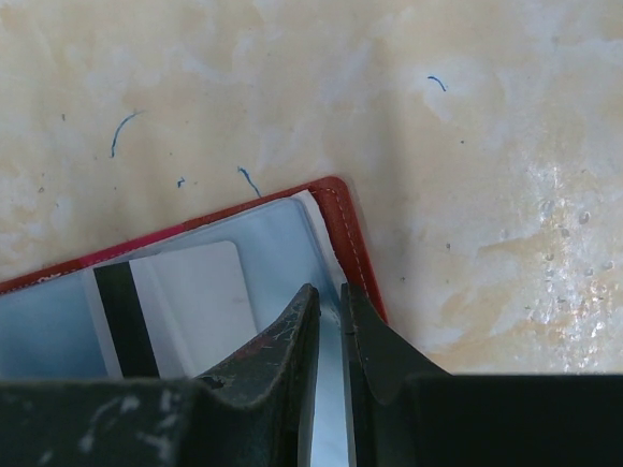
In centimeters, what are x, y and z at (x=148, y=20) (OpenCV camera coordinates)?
(-5.3, -7.0, 15.6)

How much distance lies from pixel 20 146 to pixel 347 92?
4.84 inches

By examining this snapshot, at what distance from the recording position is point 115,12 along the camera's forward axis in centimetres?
15.8

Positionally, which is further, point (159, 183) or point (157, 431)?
point (159, 183)

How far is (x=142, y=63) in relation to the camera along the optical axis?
0.522 feet

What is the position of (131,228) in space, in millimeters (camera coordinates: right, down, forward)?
(-64, -2, 171)

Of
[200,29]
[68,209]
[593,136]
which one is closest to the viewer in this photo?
[593,136]

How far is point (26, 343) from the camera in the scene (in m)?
0.186

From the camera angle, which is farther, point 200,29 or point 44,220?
point 44,220

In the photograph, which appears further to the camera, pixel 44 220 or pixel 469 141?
pixel 44 220

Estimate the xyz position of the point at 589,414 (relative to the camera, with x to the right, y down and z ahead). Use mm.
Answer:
(19, 13, 31)

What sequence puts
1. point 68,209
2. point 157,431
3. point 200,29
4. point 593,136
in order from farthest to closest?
point 68,209, point 200,29, point 593,136, point 157,431

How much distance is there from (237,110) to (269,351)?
0.090m

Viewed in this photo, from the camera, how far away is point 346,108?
0.144 meters

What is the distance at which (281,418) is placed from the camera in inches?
2.60

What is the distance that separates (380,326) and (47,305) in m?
0.136

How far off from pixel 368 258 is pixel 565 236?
60 mm

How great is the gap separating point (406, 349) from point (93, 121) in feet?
0.449

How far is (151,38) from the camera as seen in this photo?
6.16 inches

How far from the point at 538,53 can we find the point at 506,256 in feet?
0.198

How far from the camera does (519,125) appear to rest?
0.435 feet

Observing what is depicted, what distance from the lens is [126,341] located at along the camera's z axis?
174 mm

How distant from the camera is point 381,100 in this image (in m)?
0.141
